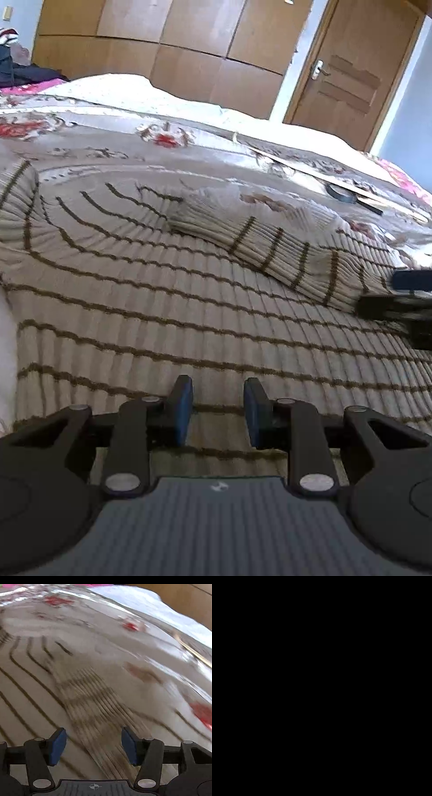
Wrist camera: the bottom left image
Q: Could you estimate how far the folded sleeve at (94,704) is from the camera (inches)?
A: 8.8 in
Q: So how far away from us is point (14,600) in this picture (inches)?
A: 18.8 in
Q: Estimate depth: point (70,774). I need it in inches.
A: 6.0 in
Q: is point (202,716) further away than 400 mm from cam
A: no
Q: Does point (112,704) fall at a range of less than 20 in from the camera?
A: yes
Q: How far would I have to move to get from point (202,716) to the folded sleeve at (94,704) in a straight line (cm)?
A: 18.4 cm
